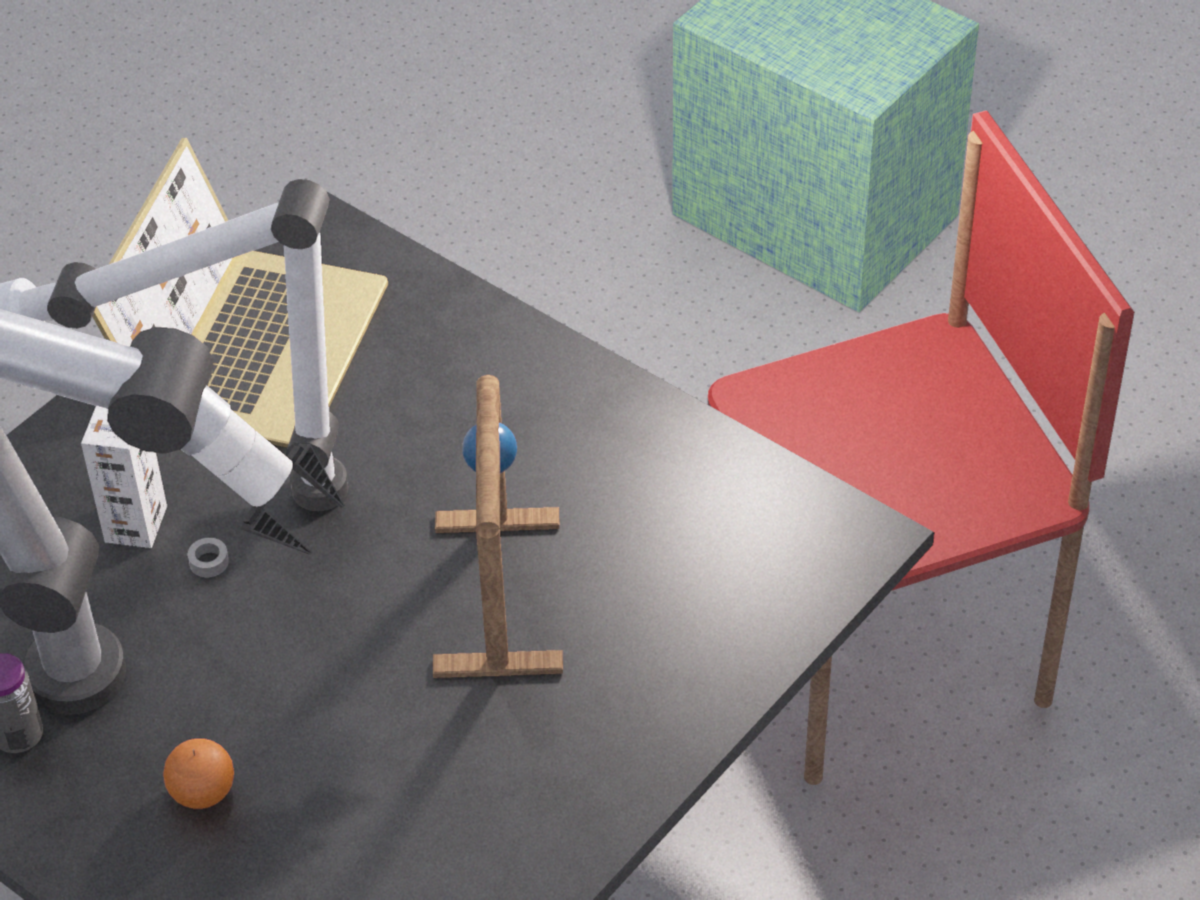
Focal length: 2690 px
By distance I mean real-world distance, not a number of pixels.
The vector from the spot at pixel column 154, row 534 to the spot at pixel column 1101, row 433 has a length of 126 centimetres.
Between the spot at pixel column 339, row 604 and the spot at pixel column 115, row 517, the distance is 31 centimetres.
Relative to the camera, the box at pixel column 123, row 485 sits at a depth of 338 centimetres.
